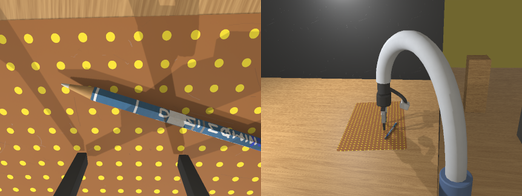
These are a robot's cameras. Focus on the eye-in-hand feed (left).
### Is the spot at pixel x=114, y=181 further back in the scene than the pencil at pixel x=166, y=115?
Yep

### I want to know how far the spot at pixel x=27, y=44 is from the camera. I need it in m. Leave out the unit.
0.08

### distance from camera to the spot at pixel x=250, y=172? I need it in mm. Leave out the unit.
114

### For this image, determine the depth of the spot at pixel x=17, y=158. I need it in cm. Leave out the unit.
12

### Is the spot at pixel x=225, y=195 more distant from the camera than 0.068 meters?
Yep

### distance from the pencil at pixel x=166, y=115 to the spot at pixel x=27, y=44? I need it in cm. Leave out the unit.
8

